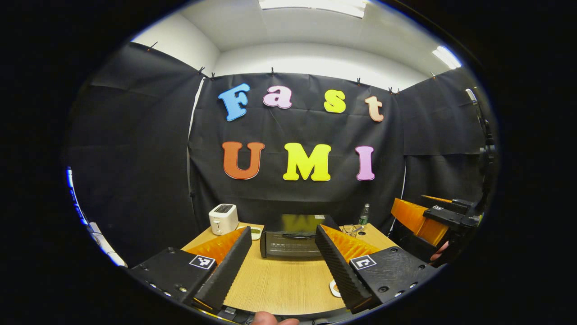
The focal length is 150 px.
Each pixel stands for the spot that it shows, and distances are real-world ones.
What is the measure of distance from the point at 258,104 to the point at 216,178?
2.171 feet

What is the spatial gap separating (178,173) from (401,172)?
160.4cm

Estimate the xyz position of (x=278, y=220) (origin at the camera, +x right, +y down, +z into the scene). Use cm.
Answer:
(-3.7, 25.9, 56.8)

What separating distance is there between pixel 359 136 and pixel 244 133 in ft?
2.69

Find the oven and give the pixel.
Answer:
(292, 239)

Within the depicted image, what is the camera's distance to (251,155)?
0.94 metres

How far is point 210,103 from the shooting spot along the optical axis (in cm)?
90.6

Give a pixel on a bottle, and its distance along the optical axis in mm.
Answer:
[364,215], 704 mm

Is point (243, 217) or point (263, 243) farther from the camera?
point (243, 217)

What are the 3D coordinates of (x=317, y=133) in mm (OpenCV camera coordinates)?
(203, -257, 938)

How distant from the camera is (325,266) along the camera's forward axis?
440 mm

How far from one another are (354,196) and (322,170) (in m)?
0.31

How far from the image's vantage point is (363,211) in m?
0.72

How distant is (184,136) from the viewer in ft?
2.59

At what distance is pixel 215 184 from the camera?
90.2 centimetres

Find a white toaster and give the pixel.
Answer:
[224, 219]

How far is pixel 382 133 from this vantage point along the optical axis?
901mm

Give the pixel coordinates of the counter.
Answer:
[279,284]

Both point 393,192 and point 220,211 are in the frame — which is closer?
point 220,211

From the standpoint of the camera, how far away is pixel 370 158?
925 millimetres

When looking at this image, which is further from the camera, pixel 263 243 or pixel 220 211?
pixel 220 211
